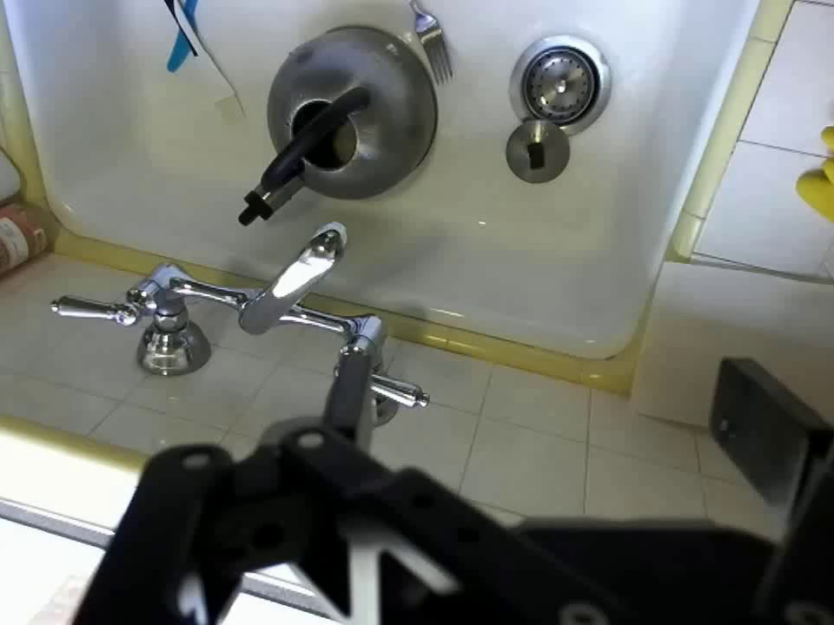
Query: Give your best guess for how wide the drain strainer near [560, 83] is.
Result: approximately 109 mm
